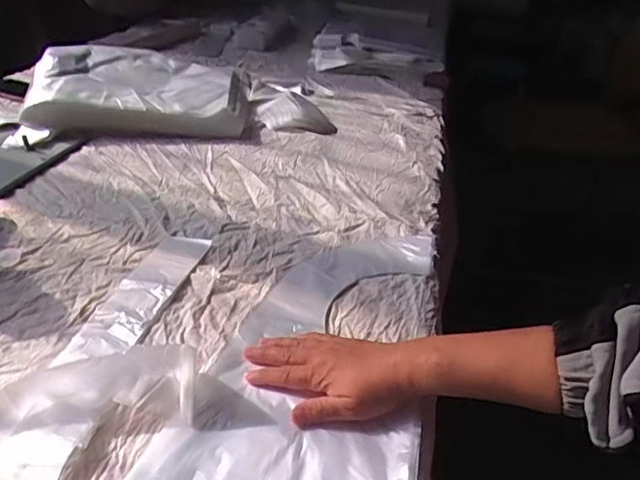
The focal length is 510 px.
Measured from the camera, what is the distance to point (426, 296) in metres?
0.58

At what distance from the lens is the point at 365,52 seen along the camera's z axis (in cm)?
126.1

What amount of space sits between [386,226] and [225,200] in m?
0.23

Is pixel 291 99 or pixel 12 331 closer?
pixel 12 331

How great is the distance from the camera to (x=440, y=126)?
102.3 cm

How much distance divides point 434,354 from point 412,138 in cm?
59.8

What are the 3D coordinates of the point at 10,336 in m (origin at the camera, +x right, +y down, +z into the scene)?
(-0.305, 0.095, 0.505)

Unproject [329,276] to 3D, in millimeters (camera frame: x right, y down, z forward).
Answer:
(11, 43, 601)

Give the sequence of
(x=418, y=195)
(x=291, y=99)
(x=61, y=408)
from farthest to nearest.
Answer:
(x=291, y=99), (x=418, y=195), (x=61, y=408)

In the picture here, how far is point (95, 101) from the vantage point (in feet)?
2.86

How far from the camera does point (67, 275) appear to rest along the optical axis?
23.00 inches

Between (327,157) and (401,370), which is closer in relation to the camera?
(401,370)

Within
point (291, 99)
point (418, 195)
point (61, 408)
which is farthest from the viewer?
point (291, 99)

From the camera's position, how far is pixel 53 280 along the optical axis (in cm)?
57.7

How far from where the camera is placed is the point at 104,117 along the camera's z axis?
0.87 m

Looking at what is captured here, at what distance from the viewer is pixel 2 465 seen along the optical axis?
14.94 inches

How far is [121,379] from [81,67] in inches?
27.56

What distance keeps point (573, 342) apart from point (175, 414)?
0.33 metres

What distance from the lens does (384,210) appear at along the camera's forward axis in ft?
2.39

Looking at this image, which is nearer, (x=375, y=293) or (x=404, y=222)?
(x=375, y=293)

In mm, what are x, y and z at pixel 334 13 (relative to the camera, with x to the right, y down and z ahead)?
(53, -806, 1825)

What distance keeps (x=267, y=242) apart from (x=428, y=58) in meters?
0.82

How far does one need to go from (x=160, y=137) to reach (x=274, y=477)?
2.164ft
